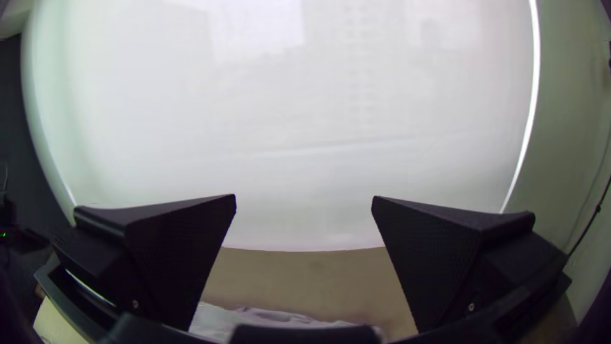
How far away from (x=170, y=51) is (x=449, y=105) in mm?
542

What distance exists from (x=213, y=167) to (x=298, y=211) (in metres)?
0.203

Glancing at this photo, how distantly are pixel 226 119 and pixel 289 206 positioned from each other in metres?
0.221

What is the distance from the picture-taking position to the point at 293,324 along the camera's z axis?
29.7 cm

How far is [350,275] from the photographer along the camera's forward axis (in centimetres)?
38.6

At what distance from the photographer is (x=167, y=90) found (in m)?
0.368

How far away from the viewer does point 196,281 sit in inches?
2.54

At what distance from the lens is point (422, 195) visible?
427 millimetres

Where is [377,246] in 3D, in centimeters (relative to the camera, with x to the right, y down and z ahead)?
(16.9, 23.2, 44.5)

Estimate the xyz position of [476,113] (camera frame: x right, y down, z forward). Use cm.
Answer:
(35.4, -6.6, 34.4)

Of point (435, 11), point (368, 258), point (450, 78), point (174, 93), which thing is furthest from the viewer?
point (368, 258)

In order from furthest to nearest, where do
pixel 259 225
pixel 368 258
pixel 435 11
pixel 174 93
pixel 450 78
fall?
1. pixel 259 225
2. pixel 368 258
3. pixel 174 93
4. pixel 450 78
5. pixel 435 11

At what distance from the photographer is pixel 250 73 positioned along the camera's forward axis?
1.145ft

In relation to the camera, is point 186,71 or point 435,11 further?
point 186,71

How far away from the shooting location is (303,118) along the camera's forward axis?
37.6 centimetres

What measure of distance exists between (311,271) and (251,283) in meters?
0.132

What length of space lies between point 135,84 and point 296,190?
43.0 cm

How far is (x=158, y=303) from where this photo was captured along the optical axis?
0.043 m

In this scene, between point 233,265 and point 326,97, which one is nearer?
point 326,97

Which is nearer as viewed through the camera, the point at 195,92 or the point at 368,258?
the point at 195,92

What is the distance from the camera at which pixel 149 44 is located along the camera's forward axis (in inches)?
12.84

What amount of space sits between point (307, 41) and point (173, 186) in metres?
0.446

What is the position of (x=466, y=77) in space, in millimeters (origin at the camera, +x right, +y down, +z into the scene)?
(308, -130, 318)
